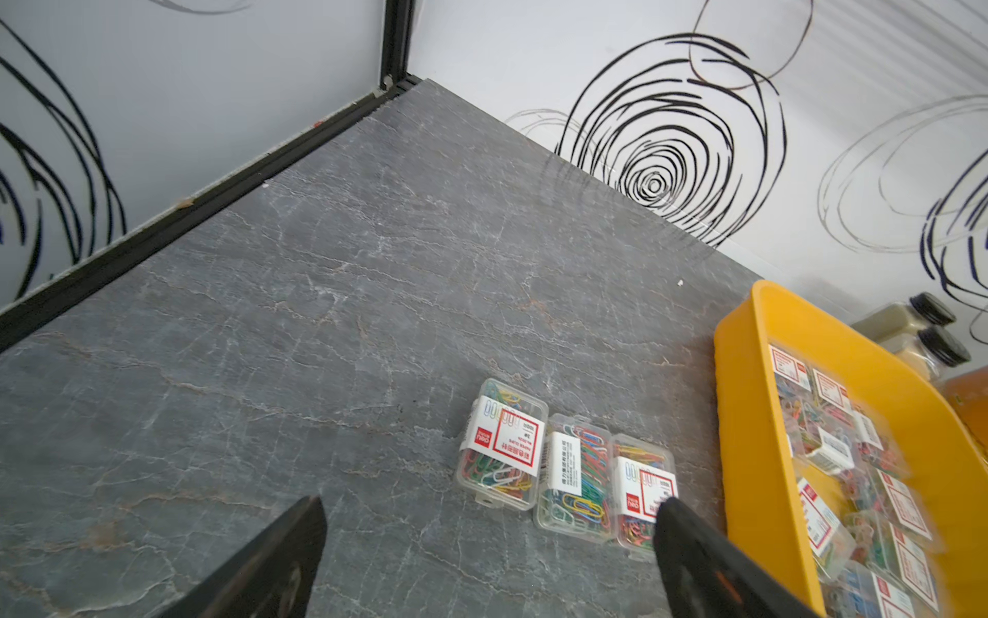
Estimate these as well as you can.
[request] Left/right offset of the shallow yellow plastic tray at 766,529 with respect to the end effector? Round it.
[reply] 18 cm to the right
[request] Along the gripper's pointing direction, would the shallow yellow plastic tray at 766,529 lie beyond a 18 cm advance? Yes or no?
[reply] No
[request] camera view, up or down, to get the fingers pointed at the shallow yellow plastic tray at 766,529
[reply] Down
